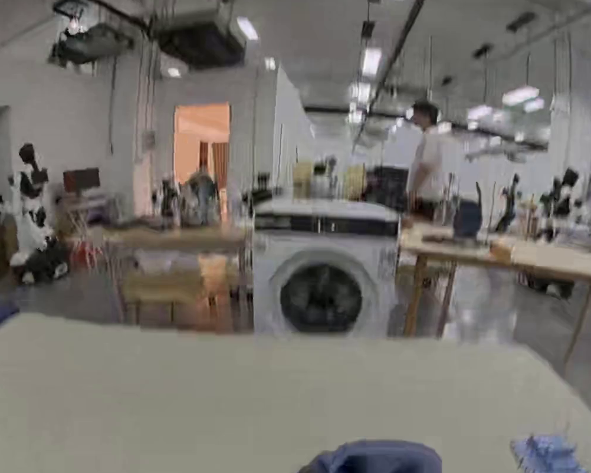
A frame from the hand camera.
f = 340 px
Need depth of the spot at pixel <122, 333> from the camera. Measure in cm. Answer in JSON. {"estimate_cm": 88.6}
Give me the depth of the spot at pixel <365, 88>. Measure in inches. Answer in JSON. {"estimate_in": 315.0}
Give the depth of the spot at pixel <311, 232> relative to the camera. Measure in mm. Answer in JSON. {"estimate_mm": 1353}
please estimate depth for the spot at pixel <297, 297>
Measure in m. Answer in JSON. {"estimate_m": 1.461}
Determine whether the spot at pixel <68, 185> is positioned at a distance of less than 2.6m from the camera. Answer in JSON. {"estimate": false}
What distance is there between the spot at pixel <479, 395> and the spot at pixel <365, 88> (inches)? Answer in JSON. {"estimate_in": 337.2}
